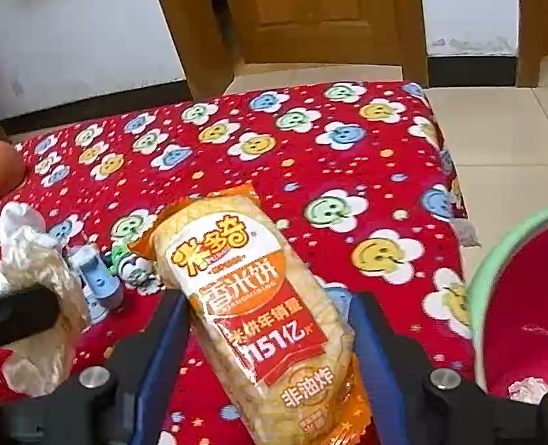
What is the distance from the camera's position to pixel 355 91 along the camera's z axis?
36.8 cm

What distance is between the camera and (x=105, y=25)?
5.028 feet

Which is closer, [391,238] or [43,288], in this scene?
[43,288]

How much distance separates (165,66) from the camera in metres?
1.637

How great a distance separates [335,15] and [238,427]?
5.587 feet

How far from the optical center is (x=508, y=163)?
1044 mm

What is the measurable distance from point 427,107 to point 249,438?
0.985 feet

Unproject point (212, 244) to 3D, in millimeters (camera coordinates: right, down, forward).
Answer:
(-19, 7, 123)

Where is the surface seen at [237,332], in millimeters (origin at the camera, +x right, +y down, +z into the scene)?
(-10, 30, 108)

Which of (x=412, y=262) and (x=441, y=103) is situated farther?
(x=441, y=103)

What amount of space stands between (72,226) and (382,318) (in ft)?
0.949

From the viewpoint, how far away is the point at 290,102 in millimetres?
378

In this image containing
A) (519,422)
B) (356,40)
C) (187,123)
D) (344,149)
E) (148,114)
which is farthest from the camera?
(356,40)

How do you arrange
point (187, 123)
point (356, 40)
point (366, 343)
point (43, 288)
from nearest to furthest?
point (366, 343) → point (43, 288) → point (187, 123) → point (356, 40)

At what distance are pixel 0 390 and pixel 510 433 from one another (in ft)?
0.885

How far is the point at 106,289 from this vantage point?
0.763 ft

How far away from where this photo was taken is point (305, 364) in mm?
105

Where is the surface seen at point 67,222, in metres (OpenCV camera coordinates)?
(-0.175, 0.002, 0.319)

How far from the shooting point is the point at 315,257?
0.233 metres

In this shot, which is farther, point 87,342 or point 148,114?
point 148,114

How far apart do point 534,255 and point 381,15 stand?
1486 millimetres

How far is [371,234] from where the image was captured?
0.236 m

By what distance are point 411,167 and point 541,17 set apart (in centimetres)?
138.4
